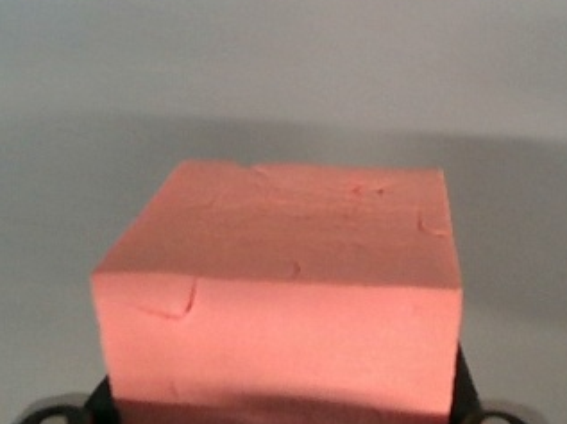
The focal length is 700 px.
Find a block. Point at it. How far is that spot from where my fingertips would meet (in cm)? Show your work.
Where the fingertips would meet: pixel (298, 386), depth: about 16.4 cm
Block: pixel (278, 303), depth: about 11.3 cm
Forward = object depth - fingertip depth = 11.3 - 16.4 = -5.1 cm
Right of the fingertips: about 0.0 cm
Down from the fingertips: about -3.3 cm
Total distance = sqrt(forward^2 + right^2 + down^2) = sqrt((-5.1)^2 + 0.0^2 + (-3.3)^2) = 6.1 cm
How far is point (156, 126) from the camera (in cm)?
25.8
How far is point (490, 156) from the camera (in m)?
0.24
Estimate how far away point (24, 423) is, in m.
0.11
